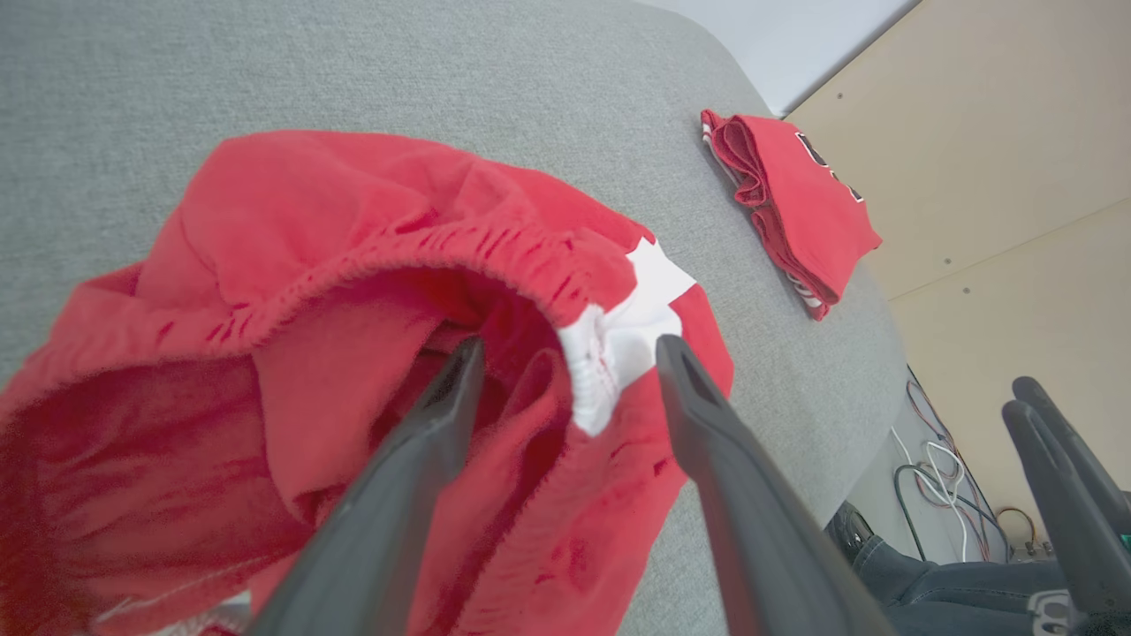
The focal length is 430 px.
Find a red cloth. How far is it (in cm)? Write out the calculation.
Location: (810, 210)
Edge pixels: (737, 115), (850, 276)
Apparent size = sqrt((850 - 737)^2 + (276 - 115)^2) = 197 px
True size: about 15.9 cm
Depth = focal length * true size / apparent size = 430 * 15.9 / 197 = 34.7 cm
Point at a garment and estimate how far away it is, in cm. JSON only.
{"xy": [960, 599], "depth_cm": 60.8}
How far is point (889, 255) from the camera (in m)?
1.145
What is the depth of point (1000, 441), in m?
1.138
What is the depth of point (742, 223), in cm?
33.3
